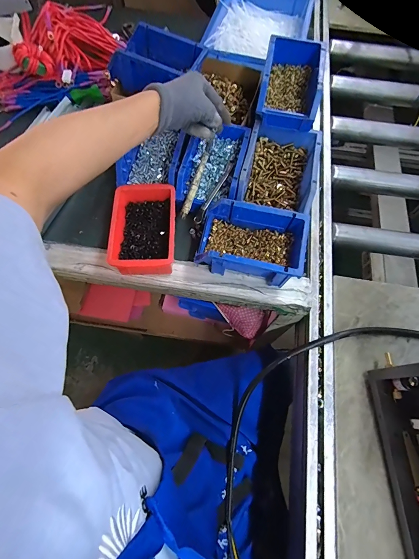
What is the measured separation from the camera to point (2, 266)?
0.190 metres

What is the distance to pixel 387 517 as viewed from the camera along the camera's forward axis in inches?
15.18

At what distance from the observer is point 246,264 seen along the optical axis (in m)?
0.423

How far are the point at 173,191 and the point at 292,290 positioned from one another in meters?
0.254

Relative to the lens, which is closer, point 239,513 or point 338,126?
point 239,513

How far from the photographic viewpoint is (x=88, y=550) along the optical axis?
149 millimetres

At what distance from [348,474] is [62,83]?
2.806 feet

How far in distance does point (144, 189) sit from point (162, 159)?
0.093m

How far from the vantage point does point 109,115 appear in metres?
0.322

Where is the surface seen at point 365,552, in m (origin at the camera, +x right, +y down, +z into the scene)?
(0.200, 0.350, 0.373)

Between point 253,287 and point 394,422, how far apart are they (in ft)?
0.924

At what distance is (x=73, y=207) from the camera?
0.532m

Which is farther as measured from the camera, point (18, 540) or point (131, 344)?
point (131, 344)

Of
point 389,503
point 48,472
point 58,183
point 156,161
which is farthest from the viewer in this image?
point 156,161

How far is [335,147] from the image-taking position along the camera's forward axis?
1.015 meters

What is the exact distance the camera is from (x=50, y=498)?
142 millimetres

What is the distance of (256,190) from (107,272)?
0.291m

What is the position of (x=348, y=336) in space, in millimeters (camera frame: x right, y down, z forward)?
(225, 93, 472)

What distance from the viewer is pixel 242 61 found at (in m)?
0.600

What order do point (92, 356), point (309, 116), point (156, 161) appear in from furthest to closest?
point (92, 356), point (156, 161), point (309, 116)

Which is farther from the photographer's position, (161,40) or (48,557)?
(161,40)

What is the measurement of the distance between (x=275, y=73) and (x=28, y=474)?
2.177ft

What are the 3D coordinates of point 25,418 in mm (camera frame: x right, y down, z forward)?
(-94, 70, 148)
